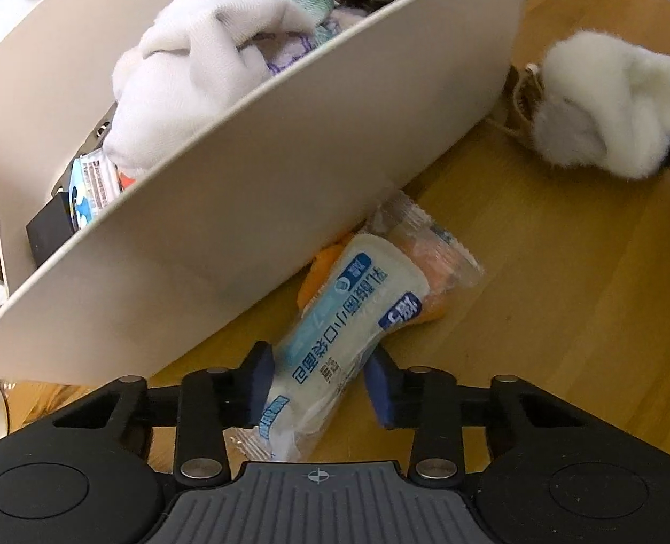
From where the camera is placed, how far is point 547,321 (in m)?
0.167

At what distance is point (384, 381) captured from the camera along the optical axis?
11.3 cm

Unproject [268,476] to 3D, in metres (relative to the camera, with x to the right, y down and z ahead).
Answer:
(-0.011, 0.034, 0.062)

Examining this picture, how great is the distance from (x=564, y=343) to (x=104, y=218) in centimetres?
18.1

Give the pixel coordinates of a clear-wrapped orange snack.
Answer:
(433, 249)

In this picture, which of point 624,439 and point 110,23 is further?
point 110,23

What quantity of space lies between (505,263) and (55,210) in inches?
8.51

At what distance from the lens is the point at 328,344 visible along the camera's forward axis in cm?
14.7

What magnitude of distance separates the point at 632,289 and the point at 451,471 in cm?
16.2

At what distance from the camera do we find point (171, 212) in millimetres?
86

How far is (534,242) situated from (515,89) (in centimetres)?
8.1

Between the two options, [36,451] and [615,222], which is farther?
[615,222]

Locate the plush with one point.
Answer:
(609, 104)

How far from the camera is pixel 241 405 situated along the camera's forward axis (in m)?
0.102

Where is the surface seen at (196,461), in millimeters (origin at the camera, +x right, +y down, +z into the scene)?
(-25, 34, 65)

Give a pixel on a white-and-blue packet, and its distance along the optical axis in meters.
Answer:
(352,313), 0.148 meters

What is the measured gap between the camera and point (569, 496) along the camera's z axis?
0.052 metres

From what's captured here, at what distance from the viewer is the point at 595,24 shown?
0.746ft

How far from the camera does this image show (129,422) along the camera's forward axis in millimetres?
76
